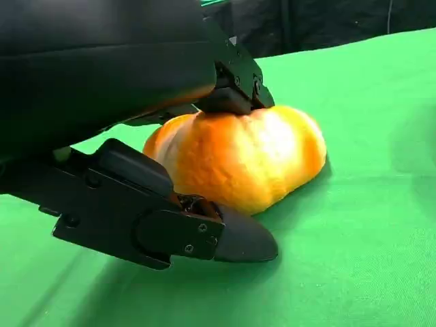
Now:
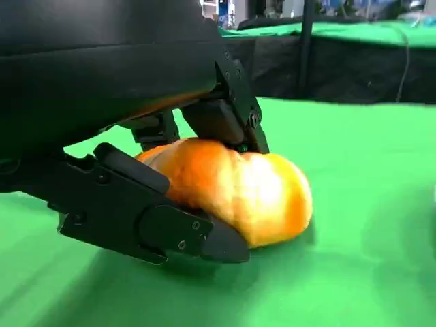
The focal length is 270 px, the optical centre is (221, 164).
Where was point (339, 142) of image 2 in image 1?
[342, 82]
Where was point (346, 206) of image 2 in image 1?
[365, 136]
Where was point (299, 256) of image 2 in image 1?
[332, 189]
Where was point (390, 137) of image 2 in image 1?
[392, 66]
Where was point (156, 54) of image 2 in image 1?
on the gripper
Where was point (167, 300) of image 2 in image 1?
hidden
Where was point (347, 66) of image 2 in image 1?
[330, 10]
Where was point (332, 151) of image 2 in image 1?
[336, 91]
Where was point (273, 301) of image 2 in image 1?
[318, 232]
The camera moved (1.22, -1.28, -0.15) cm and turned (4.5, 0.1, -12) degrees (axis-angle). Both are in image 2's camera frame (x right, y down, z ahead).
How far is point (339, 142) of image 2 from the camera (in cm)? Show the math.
Same point in image 1: (342, 82)
Lens distortion: small
With the camera's turn undone = (342, 82) rotated by (-4.5, -0.1, 12) degrees = (351, 131)
Parallax in x = 351 - 339 = 12 px
Pixels from centre = 351 - 221 = 130 px
Depth = (focal length * move right - pixels from centre * move ahead) / parallax = (270 * 1.22 - 130 * (-0.15)) / 12 = (329.4 - (-19.5)) / 12 = 348.9 / 12 = 29.1 cm
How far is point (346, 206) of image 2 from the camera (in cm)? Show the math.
Same point in image 1: (365, 136)
Lens distortion: small
With the camera's turn undone = (365, 136) rotated by (-4.5, -0.1, 12) degrees = (365, 188)
Parallax in x = 365 - 346 = 19 px
Pixels from centre = 365 - 221 = 144 px
Depth = (focal length * move right - pixels from centre * move ahead) / parallax = (270 * 1.22 - 144 * (-0.15)) / 19 = (329.4 - (-21.6)) / 19 = 351 / 19 = 18.5 cm
